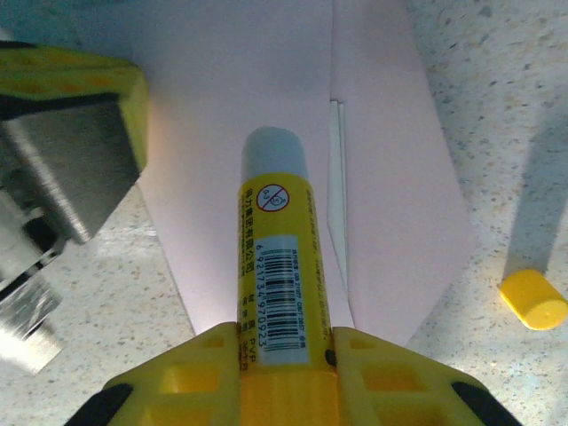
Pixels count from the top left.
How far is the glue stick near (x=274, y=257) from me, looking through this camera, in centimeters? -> about 9.1 cm
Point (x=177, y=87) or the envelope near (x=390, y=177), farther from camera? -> the envelope near (x=390, y=177)
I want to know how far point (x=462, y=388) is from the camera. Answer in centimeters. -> about 6.0 cm
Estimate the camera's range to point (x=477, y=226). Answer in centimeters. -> about 19.1 cm
